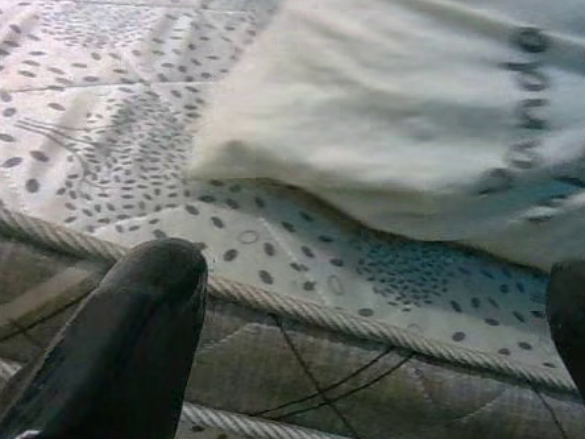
point 252,226 or point 165,3 farther away: point 165,3
lens-to-pillow at 511,85 distance: 23.7 centimetres
point 302,380 depth: 26.4 centimetres
